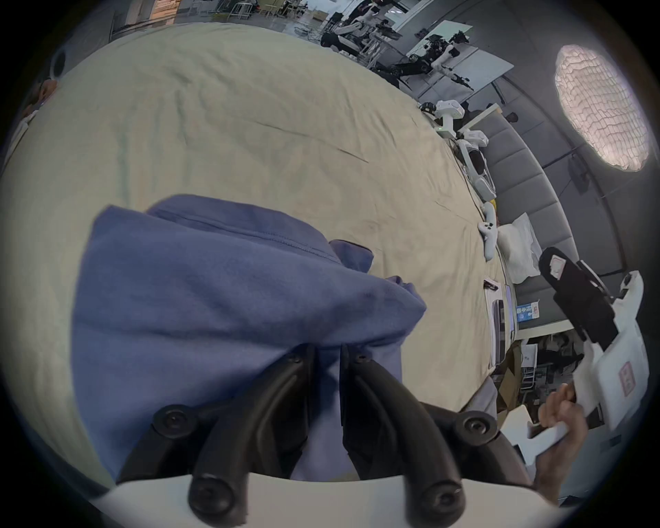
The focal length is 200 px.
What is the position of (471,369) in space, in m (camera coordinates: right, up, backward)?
(0.241, -0.179, -0.245)

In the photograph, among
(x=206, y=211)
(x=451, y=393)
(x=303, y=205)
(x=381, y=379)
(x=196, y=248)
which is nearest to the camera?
(x=381, y=379)

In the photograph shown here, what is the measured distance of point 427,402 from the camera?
17.5 centimetres

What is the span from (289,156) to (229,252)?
5.06 inches

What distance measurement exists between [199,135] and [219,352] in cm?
18.7

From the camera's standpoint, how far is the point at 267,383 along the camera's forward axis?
67mm

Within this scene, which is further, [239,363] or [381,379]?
[239,363]

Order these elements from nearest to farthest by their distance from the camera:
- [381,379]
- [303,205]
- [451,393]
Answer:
[381,379] < [303,205] < [451,393]

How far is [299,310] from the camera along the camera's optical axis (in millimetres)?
112

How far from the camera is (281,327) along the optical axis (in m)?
0.11

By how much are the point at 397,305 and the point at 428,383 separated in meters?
0.13

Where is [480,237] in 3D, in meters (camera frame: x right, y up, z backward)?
(0.418, 0.076, -0.437)

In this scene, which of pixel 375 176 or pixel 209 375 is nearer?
pixel 209 375

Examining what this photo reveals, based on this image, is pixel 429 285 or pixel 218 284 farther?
pixel 429 285

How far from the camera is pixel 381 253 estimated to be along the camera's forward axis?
0.20 meters

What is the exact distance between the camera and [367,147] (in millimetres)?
257

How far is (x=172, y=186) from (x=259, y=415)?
0.526 ft

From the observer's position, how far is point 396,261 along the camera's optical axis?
8.14 inches

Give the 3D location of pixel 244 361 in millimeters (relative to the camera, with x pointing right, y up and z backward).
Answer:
(-48, -55, -94)

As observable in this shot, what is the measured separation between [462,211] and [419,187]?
0.21m

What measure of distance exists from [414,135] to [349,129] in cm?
28.1

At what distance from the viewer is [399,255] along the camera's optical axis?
213mm

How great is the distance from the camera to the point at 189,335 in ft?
0.28
